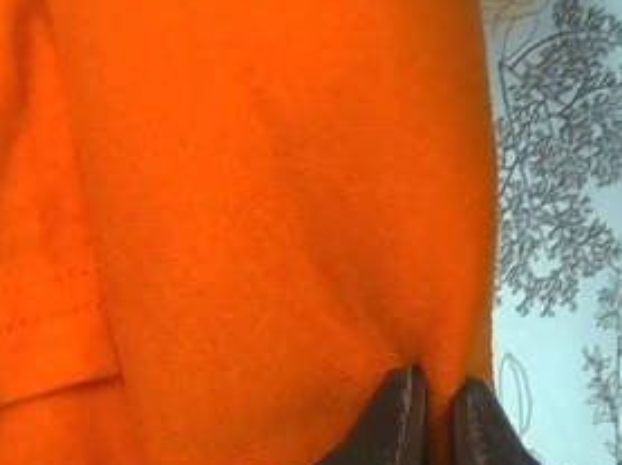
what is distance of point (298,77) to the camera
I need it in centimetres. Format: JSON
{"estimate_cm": 14.4}
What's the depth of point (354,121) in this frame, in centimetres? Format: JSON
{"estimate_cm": 14.0}
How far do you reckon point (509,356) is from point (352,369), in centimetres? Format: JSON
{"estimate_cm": 7.8}
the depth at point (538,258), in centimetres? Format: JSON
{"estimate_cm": 21.4}
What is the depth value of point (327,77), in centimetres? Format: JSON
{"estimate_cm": 14.2}
